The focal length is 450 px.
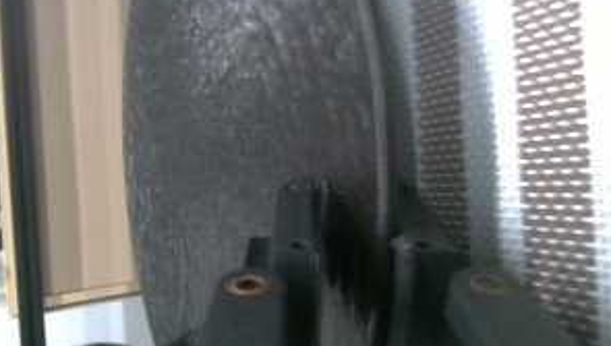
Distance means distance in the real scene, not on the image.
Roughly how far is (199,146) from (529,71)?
0.13 meters

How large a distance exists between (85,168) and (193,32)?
109.6 centimetres

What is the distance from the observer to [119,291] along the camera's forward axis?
45.85 inches

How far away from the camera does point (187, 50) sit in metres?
0.18

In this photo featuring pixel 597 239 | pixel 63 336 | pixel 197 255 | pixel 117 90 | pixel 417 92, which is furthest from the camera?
pixel 117 90

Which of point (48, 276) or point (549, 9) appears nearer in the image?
point (549, 9)

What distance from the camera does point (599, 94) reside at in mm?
66

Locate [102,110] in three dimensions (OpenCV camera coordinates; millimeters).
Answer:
(-530, -162, 1166)

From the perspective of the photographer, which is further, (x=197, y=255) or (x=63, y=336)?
(x=63, y=336)

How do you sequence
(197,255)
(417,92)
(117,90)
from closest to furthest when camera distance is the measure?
(417,92), (197,255), (117,90)

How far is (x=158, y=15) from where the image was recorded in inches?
7.78

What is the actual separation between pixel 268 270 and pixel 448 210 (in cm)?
3.7

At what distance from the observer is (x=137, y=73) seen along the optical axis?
0.22 metres

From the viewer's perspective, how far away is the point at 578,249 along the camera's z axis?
0.226 ft

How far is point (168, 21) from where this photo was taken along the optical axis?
0.19 m

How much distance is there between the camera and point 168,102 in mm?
203

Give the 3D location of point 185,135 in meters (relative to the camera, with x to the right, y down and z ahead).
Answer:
(-0.052, -0.016, 0.193)

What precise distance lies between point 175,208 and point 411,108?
0.14 metres

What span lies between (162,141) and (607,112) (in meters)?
0.18

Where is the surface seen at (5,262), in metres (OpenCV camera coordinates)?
(-0.696, 0.206, 1.015)

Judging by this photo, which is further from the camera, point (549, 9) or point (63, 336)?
point (63, 336)

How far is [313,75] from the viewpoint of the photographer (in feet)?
0.34

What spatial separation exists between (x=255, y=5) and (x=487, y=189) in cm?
8.2
